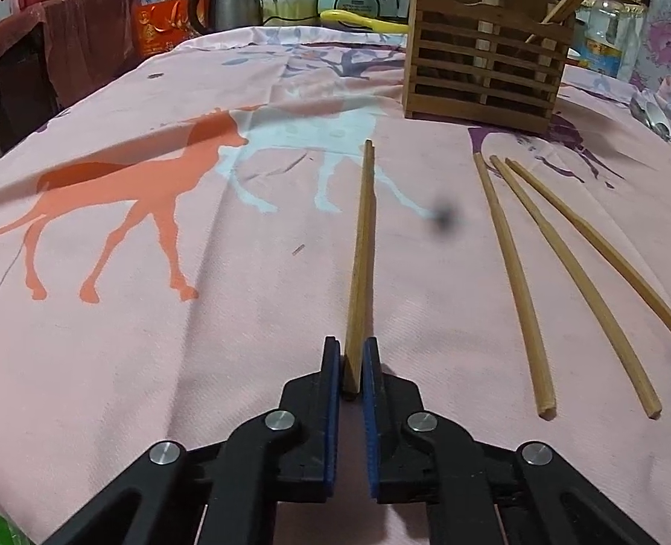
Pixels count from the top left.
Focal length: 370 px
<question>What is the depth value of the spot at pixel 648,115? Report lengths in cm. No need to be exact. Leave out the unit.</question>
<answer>43</answer>
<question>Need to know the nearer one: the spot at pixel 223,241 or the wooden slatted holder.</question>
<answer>spot at pixel 223,241</answer>
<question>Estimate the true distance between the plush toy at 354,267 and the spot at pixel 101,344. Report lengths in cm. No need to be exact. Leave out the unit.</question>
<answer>can't see any plush toy</answer>
